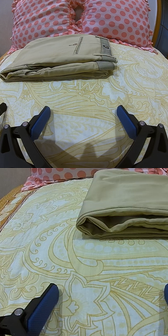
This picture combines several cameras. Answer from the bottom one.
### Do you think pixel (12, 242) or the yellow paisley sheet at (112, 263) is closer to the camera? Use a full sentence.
In this photo, of pixel (12, 242) and the yellow paisley sheet at (112, 263), the one closer to the camera is the yellow paisley sheet at (112, 263).

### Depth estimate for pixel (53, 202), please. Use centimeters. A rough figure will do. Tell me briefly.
Measured from the camera, pixel (53, 202) is 27 cm away.

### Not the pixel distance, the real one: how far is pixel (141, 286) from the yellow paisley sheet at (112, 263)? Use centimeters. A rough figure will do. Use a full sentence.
As the crow flies, pixel (141, 286) to the yellow paisley sheet at (112, 263) is 4 cm.

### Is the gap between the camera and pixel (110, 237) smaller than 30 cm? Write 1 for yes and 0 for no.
1

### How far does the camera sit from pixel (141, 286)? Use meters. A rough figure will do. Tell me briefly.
Pixel (141, 286) is at a depth of 0.12 m.

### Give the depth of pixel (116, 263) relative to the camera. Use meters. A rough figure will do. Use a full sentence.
In this image, the depth of pixel (116, 263) is roughly 0.14 m.

